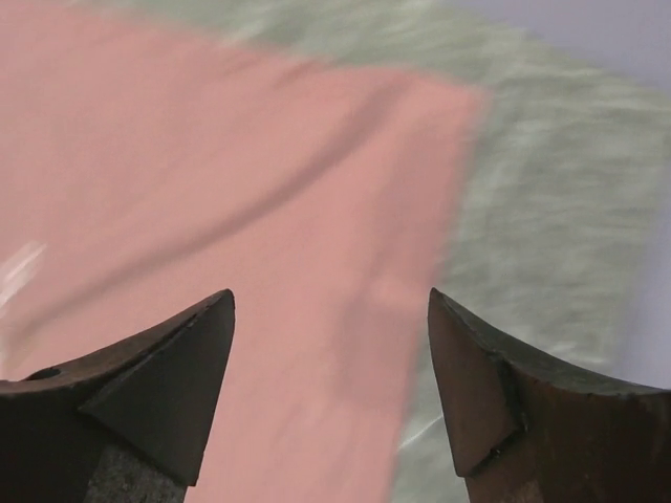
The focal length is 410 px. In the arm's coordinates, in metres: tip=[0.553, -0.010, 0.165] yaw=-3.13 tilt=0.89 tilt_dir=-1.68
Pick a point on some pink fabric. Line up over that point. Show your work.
Pink fabric: pixel (180, 167)
Going straight down, the gripper lands at: (307, 275)
Offset right in the image ≈ -0.087 m
Offset up in the image ≈ 0.074 m
Image right, in the arm's axes = (cos(yaw), sin(yaw)) = (cos(-3.13), sin(-3.13)) = (-1.000, -0.012)
Image up, in the arm's axes = (-sin(yaw), cos(yaw)) = (0.012, -1.000)
Move = offset right · image right + offset up · image up = -0.087 · (-1.000, -0.012) + 0.074 · (0.012, -1.000) = (0.088, -0.073) m
Goal = tip + move = (0.553, -0.010) + (0.088, -0.073) = (0.641, -0.083) m
Distance to move = √(0.088² + (-0.073)²) = 0.114 m
Lined up to begin with (within 0.02 m)? 0.114 ≥ 0.02, so no
